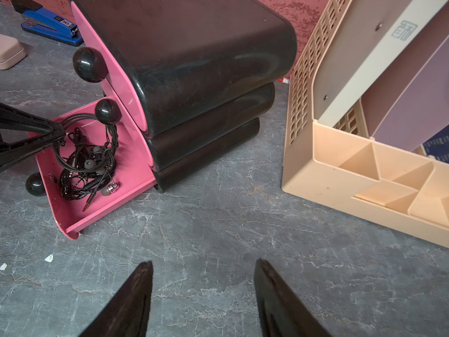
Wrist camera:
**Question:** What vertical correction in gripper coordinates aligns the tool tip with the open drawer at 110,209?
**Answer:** 0.067 m down

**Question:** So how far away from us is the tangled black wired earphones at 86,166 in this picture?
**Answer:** 0.265 m

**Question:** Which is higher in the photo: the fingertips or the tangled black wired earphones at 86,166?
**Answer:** the tangled black wired earphones at 86,166

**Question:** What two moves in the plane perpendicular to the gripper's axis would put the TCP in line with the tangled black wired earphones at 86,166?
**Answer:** 0.163 m to the left, 0.033 m down

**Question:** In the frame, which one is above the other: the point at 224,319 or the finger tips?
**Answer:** the finger tips

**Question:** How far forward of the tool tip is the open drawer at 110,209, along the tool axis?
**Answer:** 0.129 m

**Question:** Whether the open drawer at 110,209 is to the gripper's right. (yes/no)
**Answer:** no

